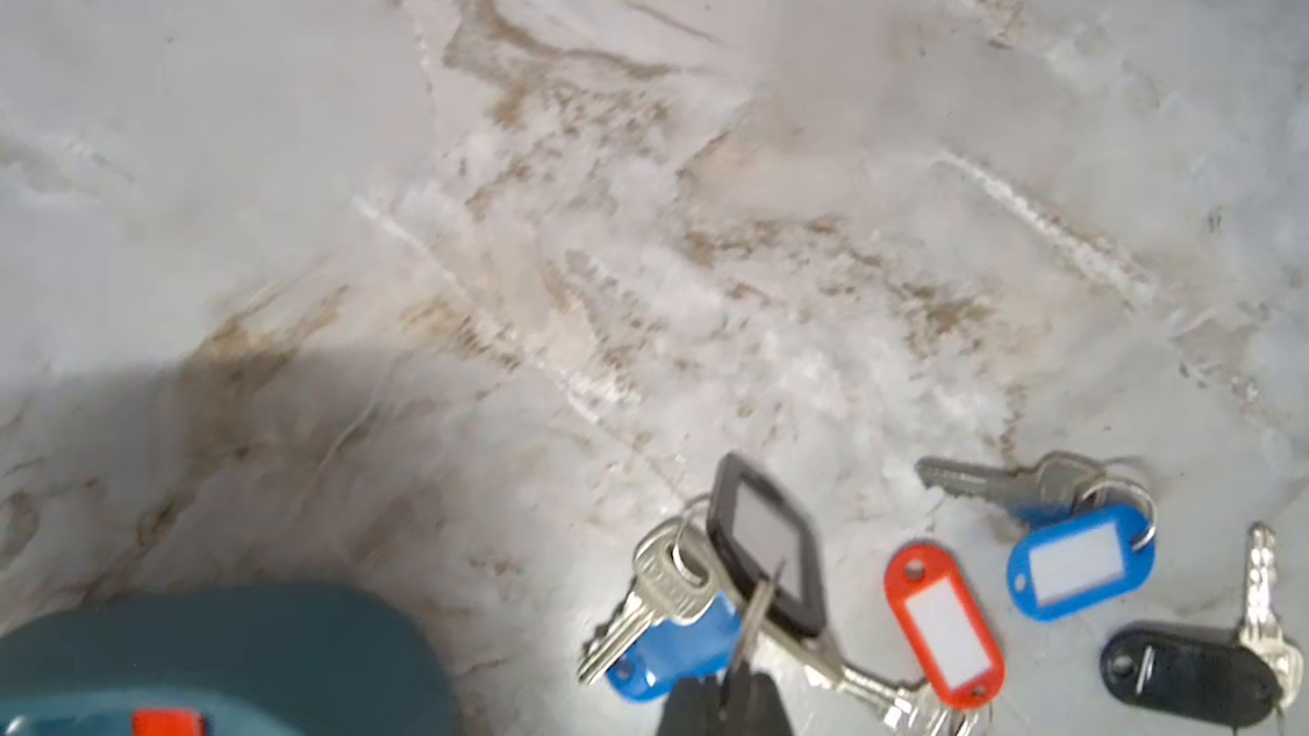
(1) If a cloth is pulled across the picture starting from the right edge, which gets covered first: the red-tagged key at (x=932, y=602) or the black-tagged key at (x=1173, y=670)?
Solution: the black-tagged key
(2) In a Ken Burns effect going from the red-tagged key at (x=932, y=602) to the blue-tagged key at (x=685, y=650), does the view drift left or right?
Solution: left
(3) Suppose the blue-tagged key at (x=685, y=650) stays put and the black-tagged key at (x=1173, y=670) gets nudged away from it. Seen from the camera, does the black-tagged key at (x=1173, y=670) slide left or right?
Solution: right
